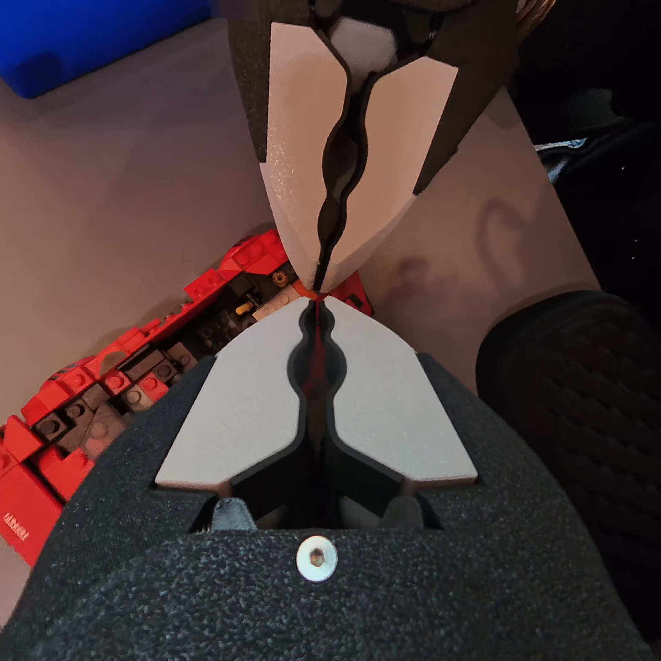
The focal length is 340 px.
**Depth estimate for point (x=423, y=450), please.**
7.1 cm

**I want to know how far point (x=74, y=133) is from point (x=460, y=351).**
23.3 cm

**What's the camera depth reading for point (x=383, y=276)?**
19.4 cm

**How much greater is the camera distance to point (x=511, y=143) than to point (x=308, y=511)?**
7.0 cm

